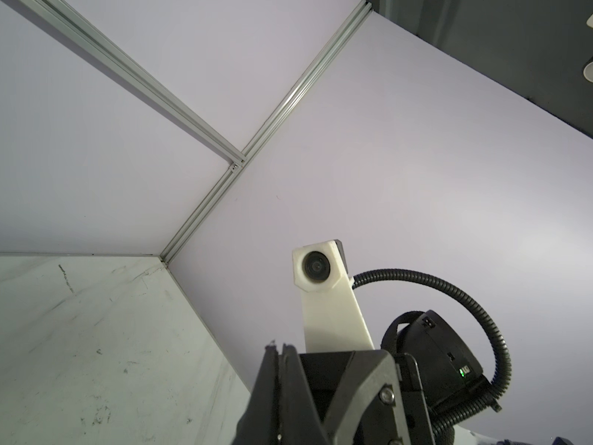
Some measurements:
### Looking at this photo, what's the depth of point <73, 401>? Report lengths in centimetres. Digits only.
34.9

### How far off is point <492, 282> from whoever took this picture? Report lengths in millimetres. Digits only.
601

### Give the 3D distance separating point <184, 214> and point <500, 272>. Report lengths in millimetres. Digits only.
835

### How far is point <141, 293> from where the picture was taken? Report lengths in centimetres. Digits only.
59.6

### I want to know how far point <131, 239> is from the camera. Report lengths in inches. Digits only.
25.7

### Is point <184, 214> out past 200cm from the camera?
no

